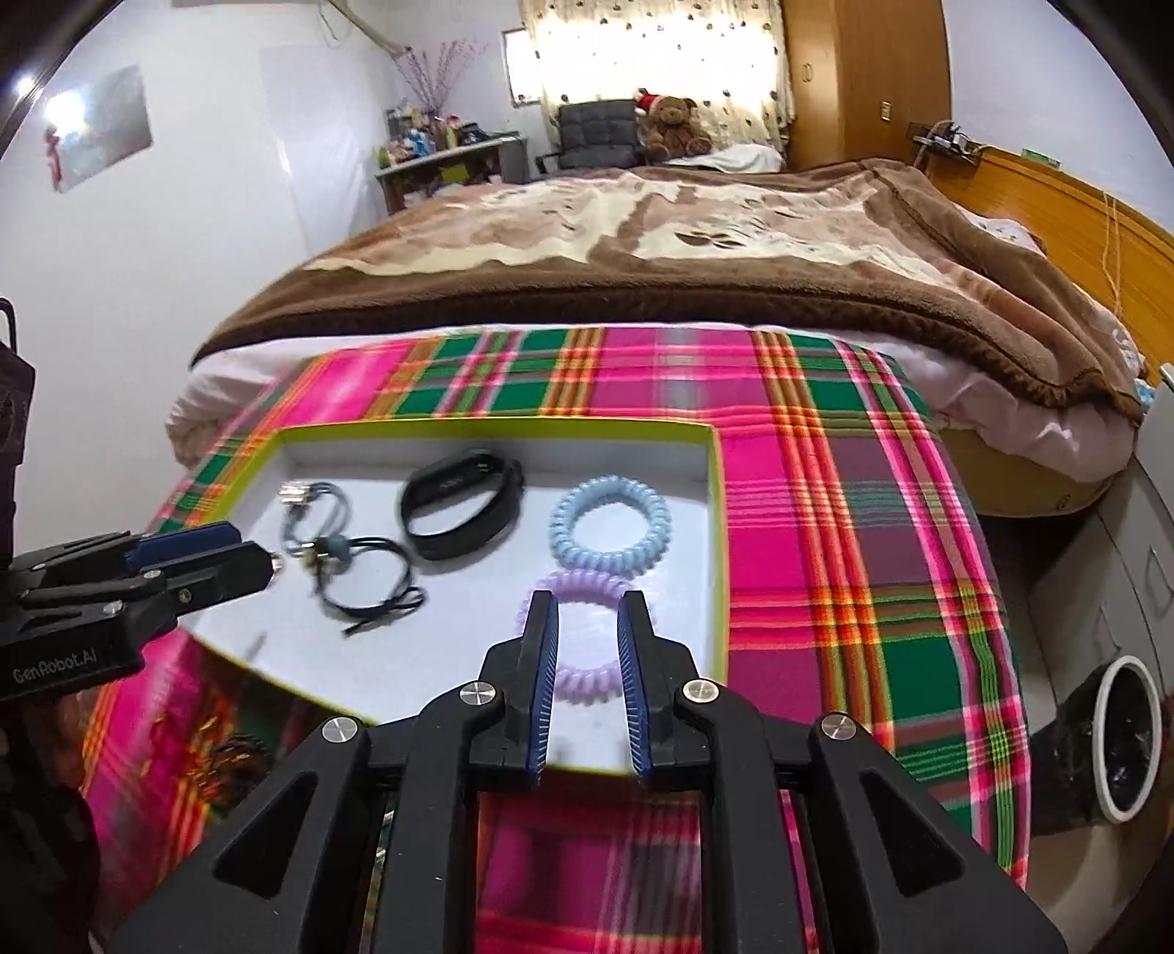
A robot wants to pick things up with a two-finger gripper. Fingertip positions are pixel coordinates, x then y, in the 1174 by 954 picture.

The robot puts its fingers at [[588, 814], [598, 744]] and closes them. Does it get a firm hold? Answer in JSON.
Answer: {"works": true}

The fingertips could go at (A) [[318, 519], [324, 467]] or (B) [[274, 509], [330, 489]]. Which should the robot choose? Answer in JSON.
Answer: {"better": "B", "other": "slips"}

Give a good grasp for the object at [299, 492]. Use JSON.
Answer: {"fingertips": [[278, 507], [326, 489]]}

